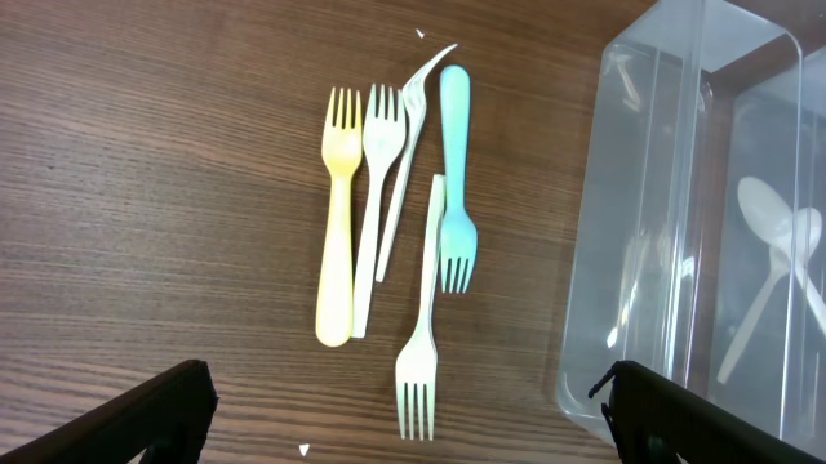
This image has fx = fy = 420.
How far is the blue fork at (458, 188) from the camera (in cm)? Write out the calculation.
True span ≈ 15.6 cm
Edges: (458, 67), (458, 291)
Span in the image = 291 − 67 = 224 px
Distance = focal length × true span / span in the image = 420 × 15.6 / 224 = 29.2 cm
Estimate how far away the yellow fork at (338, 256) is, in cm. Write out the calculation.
True span ≈ 16.0 cm
Edges: (335, 346), (344, 96)
Span in the image = √((344 − 335)² + (346 − 96)²) = 250 px
Distance = focal length × true span / span in the image = 420 × 16.0 / 250 = 26.9 cm
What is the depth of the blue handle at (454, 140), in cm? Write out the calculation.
True span ≈ 10.1 cm
Edges: (454, 66), (454, 208)
Span in the image = 208 − 66 = 142 px
Distance = focal length × true span / span in the image = 420 × 10.1 / 142 = 29.9 cm
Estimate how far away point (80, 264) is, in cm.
22.7
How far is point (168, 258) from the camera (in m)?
0.24
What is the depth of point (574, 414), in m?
0.29
